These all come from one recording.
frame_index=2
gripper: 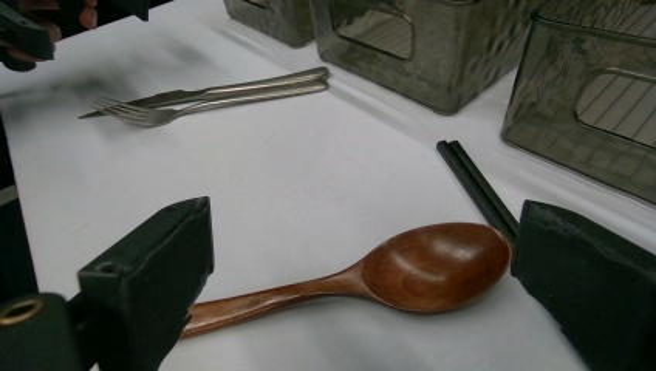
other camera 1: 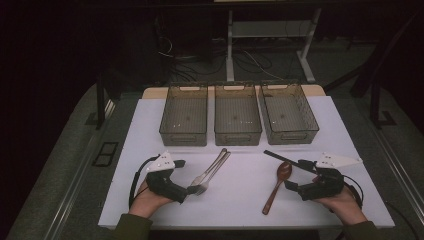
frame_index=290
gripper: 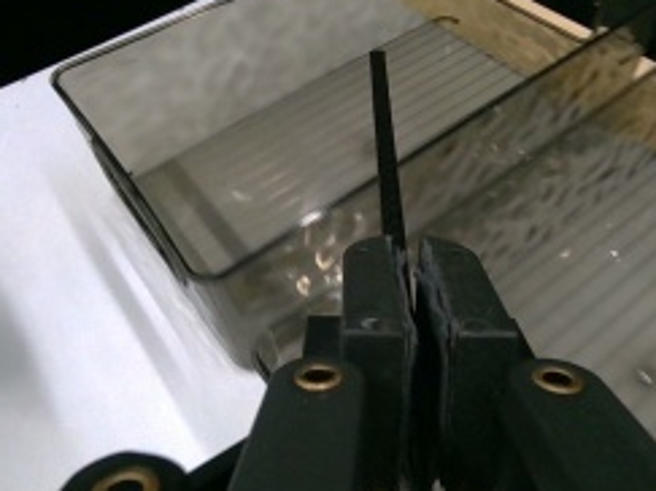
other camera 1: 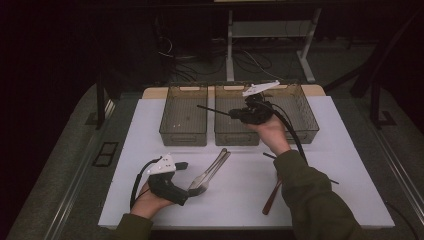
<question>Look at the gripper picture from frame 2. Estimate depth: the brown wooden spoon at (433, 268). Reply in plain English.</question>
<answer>It's about 5.8 in away.</answer>
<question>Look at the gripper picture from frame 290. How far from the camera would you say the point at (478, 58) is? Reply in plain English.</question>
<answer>14.8 in from the camera.</answer>
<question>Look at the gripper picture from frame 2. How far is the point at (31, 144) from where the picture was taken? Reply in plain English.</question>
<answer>It's about 11.5 in away.</answer>
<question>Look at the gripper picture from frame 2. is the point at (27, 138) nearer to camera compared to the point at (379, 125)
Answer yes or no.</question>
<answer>no</answer>
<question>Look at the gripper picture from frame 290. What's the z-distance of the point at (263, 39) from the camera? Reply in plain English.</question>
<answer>Its depth is about 13.3 in.</answer>
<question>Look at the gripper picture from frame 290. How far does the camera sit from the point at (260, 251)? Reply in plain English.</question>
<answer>Its depth is about 8.0 in.</answer>
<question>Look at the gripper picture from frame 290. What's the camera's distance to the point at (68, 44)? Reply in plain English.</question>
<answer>Roughly 18.4 in from the viewpoint.</answer>
